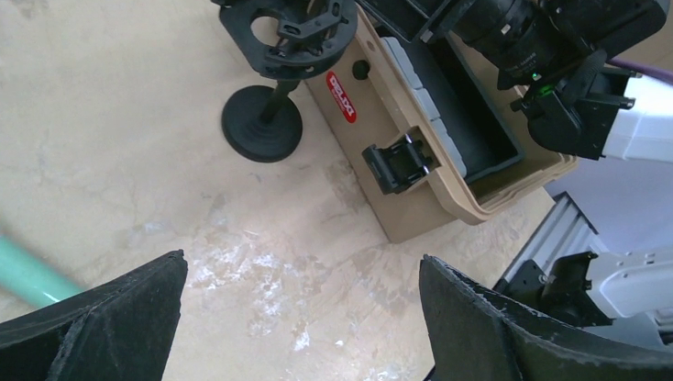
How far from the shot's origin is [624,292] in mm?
437

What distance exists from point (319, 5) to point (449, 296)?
0.828 feet

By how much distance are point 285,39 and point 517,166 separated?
40.7 centimetres

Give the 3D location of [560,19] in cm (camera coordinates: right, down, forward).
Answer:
(17.8, -13.6, 31.8)

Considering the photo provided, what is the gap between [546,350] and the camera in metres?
0.067

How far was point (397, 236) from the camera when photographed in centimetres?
53.5

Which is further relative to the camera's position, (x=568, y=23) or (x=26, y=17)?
(x=26, y=17)

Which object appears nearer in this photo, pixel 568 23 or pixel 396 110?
pixel 568 23

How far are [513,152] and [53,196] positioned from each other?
56.8 cm

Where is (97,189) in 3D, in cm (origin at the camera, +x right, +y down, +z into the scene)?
(-26.0, -0.1, 41.8)

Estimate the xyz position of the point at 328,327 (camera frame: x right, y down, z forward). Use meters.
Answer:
(-0.010, 0.164, 0.470)

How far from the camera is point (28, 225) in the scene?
0.377 m

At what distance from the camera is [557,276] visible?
50.3 cm

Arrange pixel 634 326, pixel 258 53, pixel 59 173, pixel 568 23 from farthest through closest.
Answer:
pixel 634 326 → pixel 59 173 → pixel 568 23 → pixel 258 53

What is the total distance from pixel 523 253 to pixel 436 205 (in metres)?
0.310

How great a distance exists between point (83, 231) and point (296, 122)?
11.46 inches

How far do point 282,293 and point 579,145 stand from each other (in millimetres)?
340

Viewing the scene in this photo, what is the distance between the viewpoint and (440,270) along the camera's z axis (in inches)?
4.86

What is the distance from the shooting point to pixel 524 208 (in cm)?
71.1

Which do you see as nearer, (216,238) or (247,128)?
(216,238)

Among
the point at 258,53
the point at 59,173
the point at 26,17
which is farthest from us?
the point at 26,17

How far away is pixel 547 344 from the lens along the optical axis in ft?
0.231

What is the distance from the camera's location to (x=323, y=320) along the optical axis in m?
0.470
